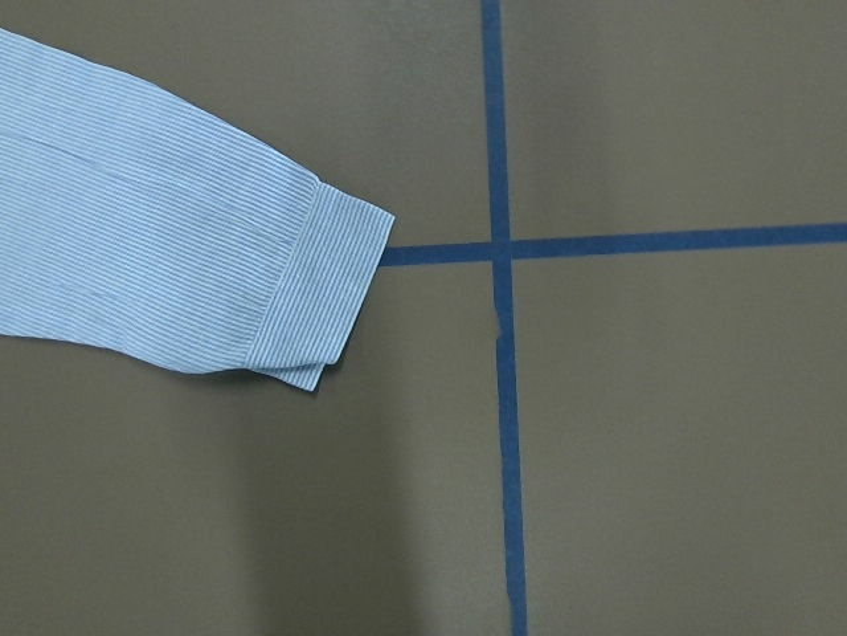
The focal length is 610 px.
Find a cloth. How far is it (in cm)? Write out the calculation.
Position in the image: (166, 241)
Edge pixels: (117, 350), (202, 110)
Span in the image = √((202 - 117)² + (350 - 110)²) = 255 px
Physical span ≈ 13.5 cm
Distance from the camera = focal length × physical span / span in the image = 610 × 13.5 / 255 = 32.3 cm
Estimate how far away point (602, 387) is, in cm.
31.9
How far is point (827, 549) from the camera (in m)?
0.315
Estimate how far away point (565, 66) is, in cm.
31.7
